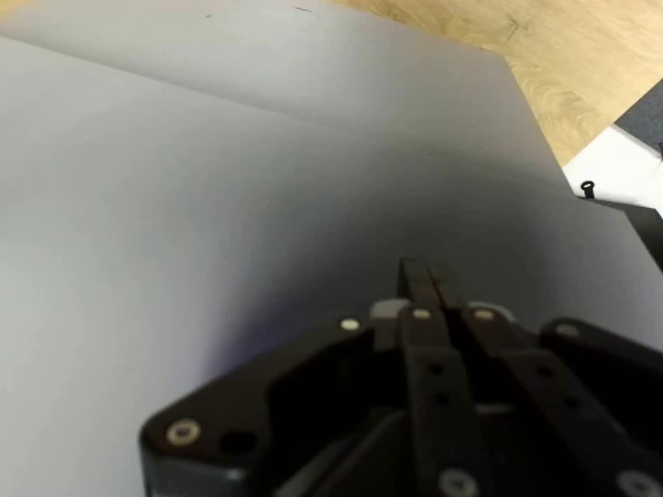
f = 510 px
farther target (pixel (356, 473), pixel (478, 317)): Pixel (478, 317).
pixel (632, 158) or pixel (414, 355) in front: Pixel (414, 355).
further back: pixel (437, 335) or pixel (437, 25): Pixel (437, 25).
